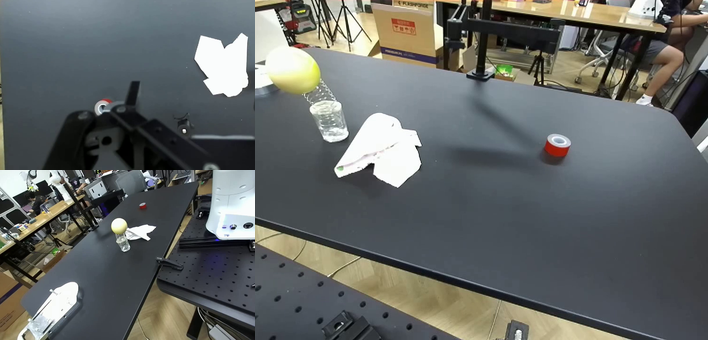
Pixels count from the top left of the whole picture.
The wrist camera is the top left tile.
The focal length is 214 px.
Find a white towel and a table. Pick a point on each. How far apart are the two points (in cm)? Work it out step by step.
White towel: at (224, 68), depth ≈ 59.7 cm
Table: at (87, 41), depth ≈ 63.3 cm
Difference in the image plane ≈ 40.2 cm
Depth difference = 63.3 − 59.7 = 3.6 cm
Straight-line distance = √(difference in the image plane² + depth difference²) = √(40.2² + 3.6²) = 40.4 cm
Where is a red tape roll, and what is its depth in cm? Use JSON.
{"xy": [98, 106], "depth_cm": 62.5}
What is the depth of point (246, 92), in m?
0.60
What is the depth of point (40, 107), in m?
0.67
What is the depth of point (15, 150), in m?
0.70
